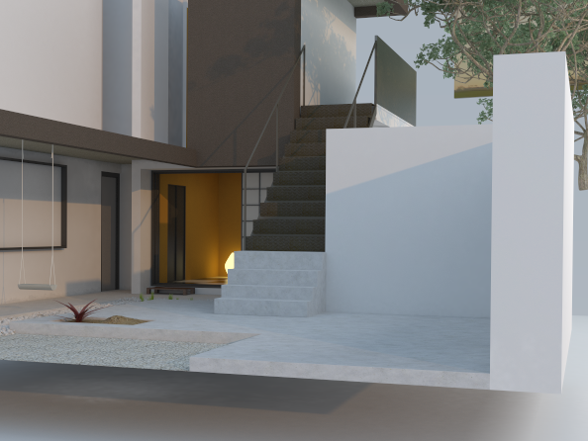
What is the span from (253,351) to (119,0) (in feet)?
32.6

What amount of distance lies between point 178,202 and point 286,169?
382 cm

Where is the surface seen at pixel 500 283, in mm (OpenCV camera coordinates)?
(1452, 442, 6111)

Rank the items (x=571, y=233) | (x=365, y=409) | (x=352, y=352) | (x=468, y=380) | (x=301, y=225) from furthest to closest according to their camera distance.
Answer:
(x=301, y=225) → (x=571, y=233) → (x=365, y=409) → (x=352, y=352) → (x=468, y=380)

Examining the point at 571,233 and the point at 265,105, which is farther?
the point at 265,105

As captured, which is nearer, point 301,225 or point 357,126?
point 301,225

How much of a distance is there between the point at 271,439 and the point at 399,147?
14.4ft

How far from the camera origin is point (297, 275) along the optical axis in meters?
10.5

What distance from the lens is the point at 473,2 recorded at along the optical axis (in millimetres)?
11705

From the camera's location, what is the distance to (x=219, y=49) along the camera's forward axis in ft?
44.4

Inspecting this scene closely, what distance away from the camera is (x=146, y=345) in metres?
8.35

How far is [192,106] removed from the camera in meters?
13.7

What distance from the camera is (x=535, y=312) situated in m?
6.03

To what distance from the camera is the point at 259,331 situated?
28.1 feet

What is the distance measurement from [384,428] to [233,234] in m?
9.81

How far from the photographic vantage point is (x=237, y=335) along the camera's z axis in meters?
8.49

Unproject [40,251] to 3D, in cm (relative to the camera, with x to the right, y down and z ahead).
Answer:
(-378, 47, 1307)

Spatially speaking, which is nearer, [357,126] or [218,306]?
[218,306]

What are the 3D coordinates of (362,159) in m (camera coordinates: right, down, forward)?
(0.83, -0.73, 10.58)

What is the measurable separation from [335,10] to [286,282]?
21.3ft

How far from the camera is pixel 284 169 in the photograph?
1241cm

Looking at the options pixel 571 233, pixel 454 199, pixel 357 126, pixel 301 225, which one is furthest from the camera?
pixel 357 126

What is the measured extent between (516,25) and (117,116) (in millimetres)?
7357
